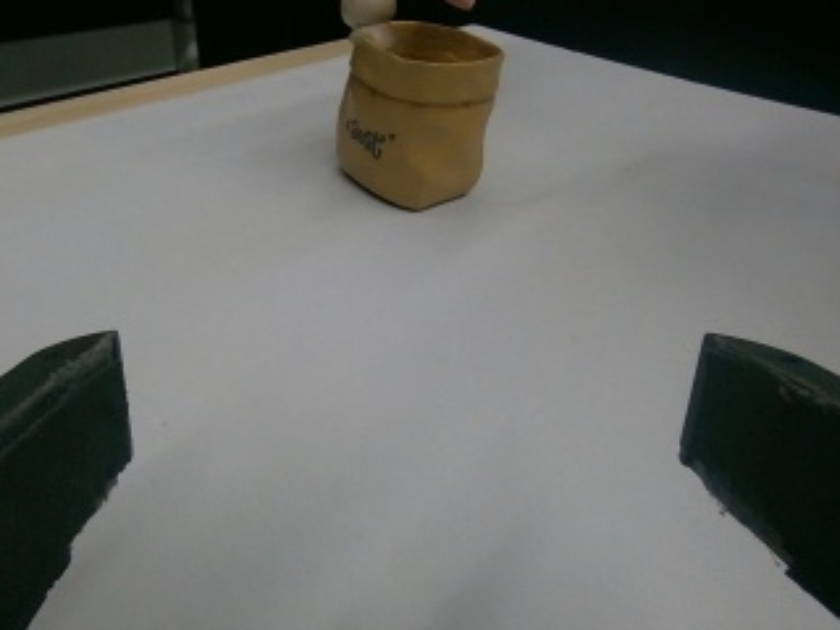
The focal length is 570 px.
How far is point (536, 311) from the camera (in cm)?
25.2
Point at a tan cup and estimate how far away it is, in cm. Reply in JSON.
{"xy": [426, 69], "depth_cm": 26.0}
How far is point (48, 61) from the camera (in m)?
1.553
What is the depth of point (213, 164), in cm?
33.5
